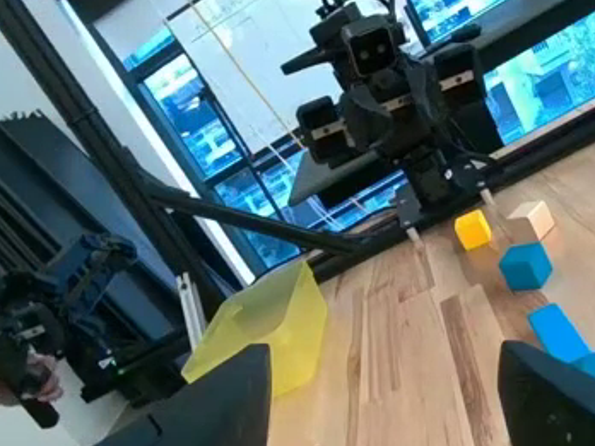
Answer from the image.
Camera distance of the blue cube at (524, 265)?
Somewhere near 18.5 inches.
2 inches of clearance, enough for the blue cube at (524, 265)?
yes
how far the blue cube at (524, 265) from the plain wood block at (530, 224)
It comes to 3.6 inches.
